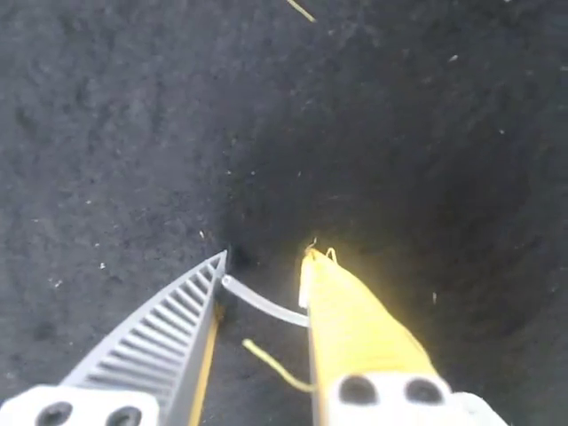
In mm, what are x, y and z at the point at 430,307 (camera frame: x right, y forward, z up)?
(54, 140, -34)

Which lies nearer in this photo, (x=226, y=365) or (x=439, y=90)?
(x=439, y=90)

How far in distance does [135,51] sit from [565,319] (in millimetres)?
167

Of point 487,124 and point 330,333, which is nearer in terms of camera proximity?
point 330,333

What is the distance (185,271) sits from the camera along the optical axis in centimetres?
13.4

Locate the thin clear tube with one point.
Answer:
(262,304)

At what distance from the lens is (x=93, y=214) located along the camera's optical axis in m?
0.127

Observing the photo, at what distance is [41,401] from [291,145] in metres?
0.086

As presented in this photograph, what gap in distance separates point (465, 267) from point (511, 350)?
4.0 centimetres

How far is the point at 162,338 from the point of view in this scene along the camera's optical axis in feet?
0.306

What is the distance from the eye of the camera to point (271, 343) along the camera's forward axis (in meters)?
0.144

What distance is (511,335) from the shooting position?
14.5cm

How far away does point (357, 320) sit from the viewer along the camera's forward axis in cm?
9.9

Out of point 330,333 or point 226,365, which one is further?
point 226,365

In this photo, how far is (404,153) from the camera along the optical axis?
123mm

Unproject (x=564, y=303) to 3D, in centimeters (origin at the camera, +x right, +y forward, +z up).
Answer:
(10.2, 14.1, -3.4)

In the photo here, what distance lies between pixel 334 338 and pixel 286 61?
7.5 centimetres

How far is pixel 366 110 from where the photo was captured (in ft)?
0.390
